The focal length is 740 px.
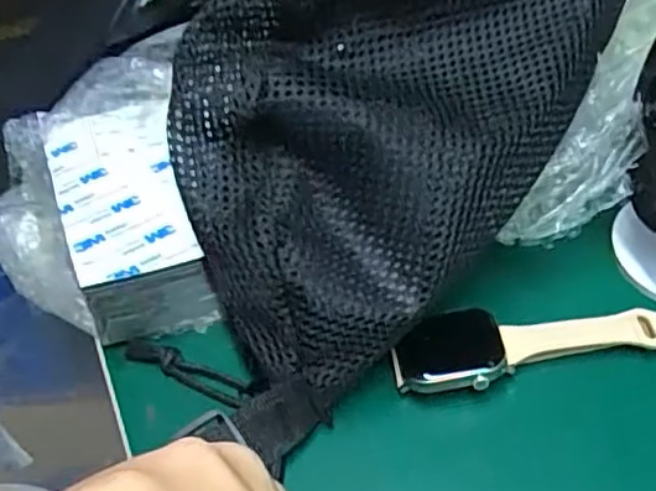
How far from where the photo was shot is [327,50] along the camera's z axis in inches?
11.38

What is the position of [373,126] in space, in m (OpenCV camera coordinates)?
(0.016, -0.040, 0.257)

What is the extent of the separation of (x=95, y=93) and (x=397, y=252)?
0.204m

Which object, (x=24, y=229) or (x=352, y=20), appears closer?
(x=352, y=20)

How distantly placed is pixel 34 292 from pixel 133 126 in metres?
0.092

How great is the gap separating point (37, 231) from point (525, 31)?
235mm

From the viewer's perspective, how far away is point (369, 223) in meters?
0.268

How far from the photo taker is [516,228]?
301mm

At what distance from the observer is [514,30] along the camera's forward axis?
11.70 inches

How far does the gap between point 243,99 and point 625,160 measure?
152mm

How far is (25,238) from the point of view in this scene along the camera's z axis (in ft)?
1.176

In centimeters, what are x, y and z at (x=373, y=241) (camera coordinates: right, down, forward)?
(1.7, -0.1, 26.8)

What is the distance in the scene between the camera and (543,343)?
0.930ft

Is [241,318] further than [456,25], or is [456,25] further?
[456,25]

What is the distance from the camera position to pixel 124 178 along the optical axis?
351 mm

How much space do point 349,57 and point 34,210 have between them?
0.172 meters

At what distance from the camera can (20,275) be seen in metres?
0.350

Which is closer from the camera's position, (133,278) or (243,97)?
(243,97)

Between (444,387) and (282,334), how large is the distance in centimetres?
6.5

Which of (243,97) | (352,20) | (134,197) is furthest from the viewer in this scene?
(134,197)

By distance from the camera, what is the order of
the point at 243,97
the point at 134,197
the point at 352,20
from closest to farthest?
1. the point at 243,97
2. the point at 352,20
3. the point at 134,197

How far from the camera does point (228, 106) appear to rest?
265mm

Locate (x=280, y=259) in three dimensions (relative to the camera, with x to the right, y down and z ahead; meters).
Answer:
(-0.015, 0.005, 0.254)
